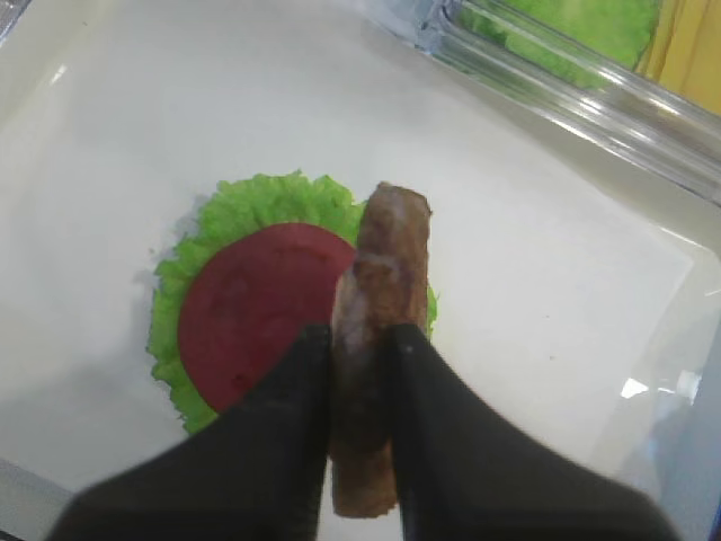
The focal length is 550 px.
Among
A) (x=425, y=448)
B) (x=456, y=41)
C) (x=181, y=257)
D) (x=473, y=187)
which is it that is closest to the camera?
(x=425, y=448)

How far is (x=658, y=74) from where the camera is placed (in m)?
0.248

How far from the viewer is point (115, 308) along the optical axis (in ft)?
0.757

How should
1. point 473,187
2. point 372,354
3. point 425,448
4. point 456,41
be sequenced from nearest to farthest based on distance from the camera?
1. point 425,448
2. point 372,354
3. point 456,41
4. point 473,187

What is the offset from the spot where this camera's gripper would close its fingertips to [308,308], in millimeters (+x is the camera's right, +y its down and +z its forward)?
(-22, -3, 99)

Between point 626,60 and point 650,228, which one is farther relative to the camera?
point 650,228

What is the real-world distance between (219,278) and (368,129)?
0.333 ft

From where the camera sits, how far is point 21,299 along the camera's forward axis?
0.225m

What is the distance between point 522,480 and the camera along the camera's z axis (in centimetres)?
6.0

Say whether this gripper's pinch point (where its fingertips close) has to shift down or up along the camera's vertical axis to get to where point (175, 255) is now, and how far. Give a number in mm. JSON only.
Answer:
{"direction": "up", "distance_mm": 24}

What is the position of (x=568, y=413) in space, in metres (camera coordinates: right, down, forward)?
(0.095, 0.074, 0.258)

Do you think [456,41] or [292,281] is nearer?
[292,281]

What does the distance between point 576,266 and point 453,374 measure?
198 mm

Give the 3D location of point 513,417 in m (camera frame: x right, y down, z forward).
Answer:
(0.069, 0.075, 0.253)

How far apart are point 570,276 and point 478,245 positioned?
0.160 ft

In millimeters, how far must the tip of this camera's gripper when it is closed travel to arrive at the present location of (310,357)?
26

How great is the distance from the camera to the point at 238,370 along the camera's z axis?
21.3cm

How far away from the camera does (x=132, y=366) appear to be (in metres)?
0.228

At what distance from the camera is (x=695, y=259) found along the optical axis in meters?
0.282

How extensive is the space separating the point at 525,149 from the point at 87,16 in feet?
0.689

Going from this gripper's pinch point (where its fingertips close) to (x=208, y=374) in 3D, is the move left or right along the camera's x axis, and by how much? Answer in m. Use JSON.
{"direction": "left", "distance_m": 0.059}

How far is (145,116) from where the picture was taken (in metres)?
0.244

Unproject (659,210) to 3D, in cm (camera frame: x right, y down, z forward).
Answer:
(14.8, -2.2, 27.7)

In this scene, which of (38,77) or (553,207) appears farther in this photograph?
(553,207)

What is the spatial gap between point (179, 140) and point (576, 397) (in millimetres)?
217

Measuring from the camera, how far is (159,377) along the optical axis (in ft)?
0.695

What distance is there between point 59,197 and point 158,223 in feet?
0.136
